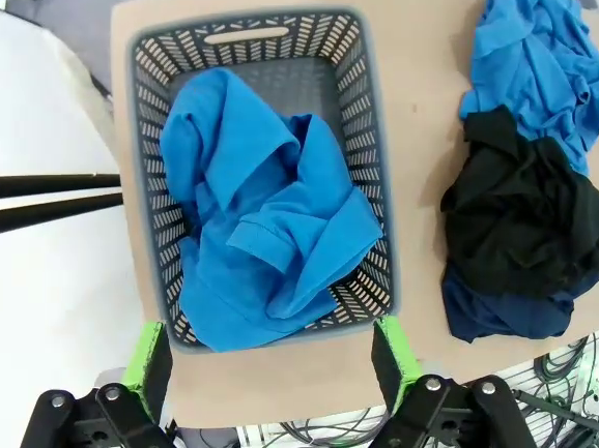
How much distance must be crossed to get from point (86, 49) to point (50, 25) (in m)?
0.25

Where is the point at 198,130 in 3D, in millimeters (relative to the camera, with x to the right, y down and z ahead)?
(-88, -81, 314)

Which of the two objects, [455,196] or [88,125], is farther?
[88,125]

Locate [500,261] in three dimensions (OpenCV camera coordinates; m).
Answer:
(0.232, 0.043, 0.394)

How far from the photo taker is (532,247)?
15.09 inches

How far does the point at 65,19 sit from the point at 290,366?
4.969 feet

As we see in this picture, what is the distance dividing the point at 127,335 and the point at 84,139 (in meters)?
0.66

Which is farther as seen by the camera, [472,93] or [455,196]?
[472,93]

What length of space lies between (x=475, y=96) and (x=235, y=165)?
33.4 centimetres

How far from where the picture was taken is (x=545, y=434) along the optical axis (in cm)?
72.7

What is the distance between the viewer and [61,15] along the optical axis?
44.54 inches

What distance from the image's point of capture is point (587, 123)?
0.46 metres

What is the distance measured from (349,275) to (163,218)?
229mm

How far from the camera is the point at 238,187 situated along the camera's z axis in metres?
0.32

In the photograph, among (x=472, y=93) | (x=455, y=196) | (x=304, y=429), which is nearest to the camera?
(x=455, y=196)

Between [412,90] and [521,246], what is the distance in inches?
9.17

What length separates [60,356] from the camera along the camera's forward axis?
1.687 feet

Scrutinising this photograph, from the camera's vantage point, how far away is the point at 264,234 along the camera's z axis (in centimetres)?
27.7

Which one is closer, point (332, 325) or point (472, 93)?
point (332, 325)

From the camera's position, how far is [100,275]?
29.61 inches

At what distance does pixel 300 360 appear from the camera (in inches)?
18.65

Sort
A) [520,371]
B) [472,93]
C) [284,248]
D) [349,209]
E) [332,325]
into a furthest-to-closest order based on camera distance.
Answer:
[520,371]
[472,93]
[332,325]
[349,209]
[284,248]

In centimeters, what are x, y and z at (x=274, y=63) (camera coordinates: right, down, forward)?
(-2.9, -18.9, 41.7)
